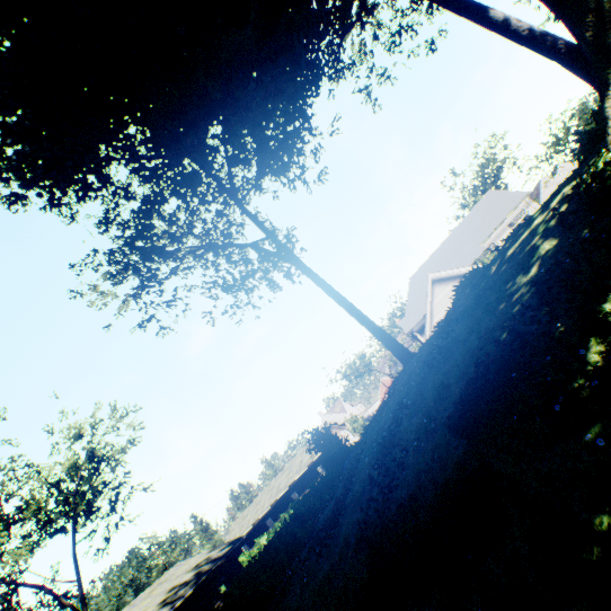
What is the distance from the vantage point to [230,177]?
773 inches

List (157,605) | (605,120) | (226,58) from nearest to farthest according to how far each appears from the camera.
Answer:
1. (605,120)
2. (226,58)
3. (157,605)

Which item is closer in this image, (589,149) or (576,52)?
(589,149)

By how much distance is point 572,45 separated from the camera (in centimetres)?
1111

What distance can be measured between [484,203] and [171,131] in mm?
42443

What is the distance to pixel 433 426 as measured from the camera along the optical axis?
7144 mm

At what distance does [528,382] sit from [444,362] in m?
3.51

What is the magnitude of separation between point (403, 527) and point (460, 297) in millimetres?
7099

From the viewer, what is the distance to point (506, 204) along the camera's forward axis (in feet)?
140

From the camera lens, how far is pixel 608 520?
3137mm

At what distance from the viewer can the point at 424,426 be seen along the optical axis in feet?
24.8

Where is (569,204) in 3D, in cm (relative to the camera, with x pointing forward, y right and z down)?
(681, 508, -193)

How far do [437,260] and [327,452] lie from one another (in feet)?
103

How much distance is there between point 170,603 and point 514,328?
976 inches

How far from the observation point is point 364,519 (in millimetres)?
7883

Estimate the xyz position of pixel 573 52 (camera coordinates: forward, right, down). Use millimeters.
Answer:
(11078, 8407, -7929)

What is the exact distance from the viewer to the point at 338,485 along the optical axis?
1344 centimetres

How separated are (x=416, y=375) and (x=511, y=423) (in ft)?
17.7

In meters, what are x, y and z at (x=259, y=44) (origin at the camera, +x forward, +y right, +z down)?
(13.56, -1.71, -9.87)

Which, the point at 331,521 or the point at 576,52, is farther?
the point at 576,52

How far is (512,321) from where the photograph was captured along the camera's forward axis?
21.2 feet

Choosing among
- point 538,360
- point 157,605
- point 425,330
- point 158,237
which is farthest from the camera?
point 425,330

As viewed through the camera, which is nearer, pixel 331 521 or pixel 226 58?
pixel 331 521
